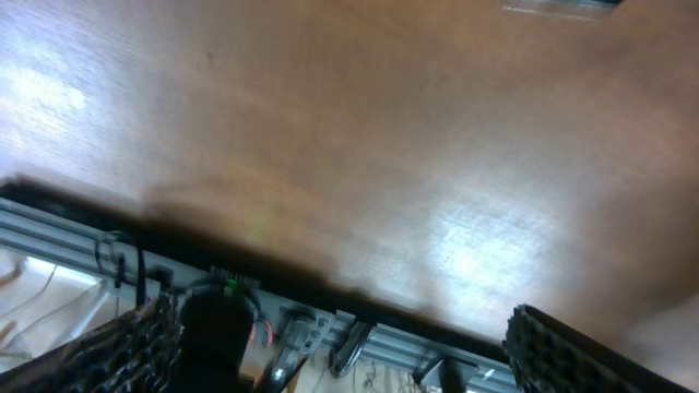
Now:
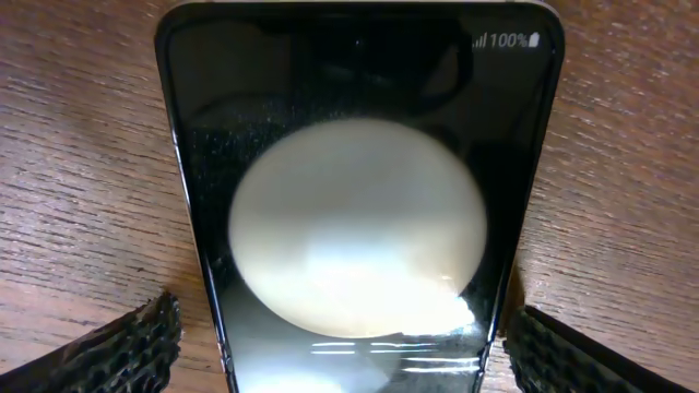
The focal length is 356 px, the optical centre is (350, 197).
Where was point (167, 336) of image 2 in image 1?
on the gripper
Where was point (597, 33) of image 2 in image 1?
out of view
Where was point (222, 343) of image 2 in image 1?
out of view
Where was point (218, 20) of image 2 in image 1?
out of view
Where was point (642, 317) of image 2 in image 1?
out of view
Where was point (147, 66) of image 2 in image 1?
out of view
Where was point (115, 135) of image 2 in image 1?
out of view
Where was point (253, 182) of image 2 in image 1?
out of view
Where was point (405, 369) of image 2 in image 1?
out of view
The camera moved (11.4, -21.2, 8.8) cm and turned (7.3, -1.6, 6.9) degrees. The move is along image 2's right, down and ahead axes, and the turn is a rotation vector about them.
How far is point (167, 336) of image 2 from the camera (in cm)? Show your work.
Same point in image 1: it moves with the camera, so can't triangulate
Estimated depth ~ 9.0 cm
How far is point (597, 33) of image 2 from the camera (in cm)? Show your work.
Same point in image 1: out of view, so can't triangulate
Estimated depth ~ 7.1 cm
